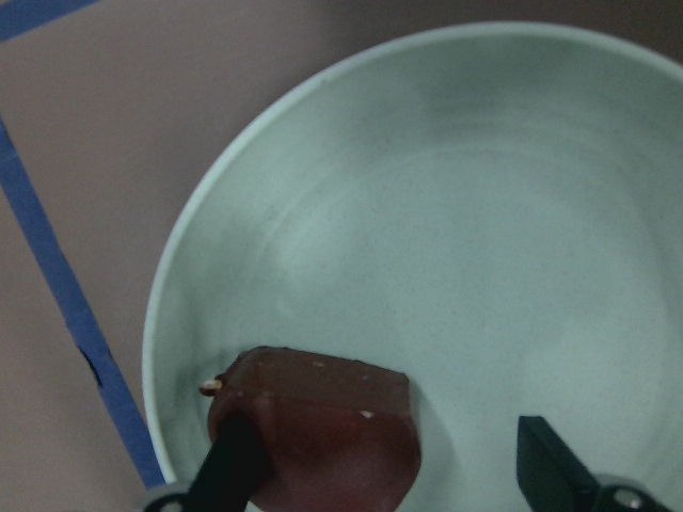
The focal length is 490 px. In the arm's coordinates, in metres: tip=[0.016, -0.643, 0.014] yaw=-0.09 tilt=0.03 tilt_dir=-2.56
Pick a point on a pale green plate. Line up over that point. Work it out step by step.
Pale green plate: at (451, 212)
Spot straight below the gripper: (382, 435)
Gap right in the picture ≈ 0.023 m
Gap up in the picture ≈ 0.071 m
Picture right, in the arm's axes = (cos(yaw), sin(yaw)) = (cos(-0.09), sin(-0.09)) = (0.996, -0.090)
Picture up, in the arm's axes = (-sin(yaw), cos(yaw)) = (0.090, 0.996)
Move = gap right × picture right + gap up × picture up = 0.023 × (0.996, -0.090) + 0.071 × (0.090, 0.996) = (0.029, 0.069) m
Goal = tip + move = (0.016, -0.643) + (0.029, 0.069) = (0.045, -0.574) m
Length of the move = √(0.029² + 0.069²) = 0.075 m
Lined up before moving (within 0.02 m)? 0.075 ≥ 0.02, so no
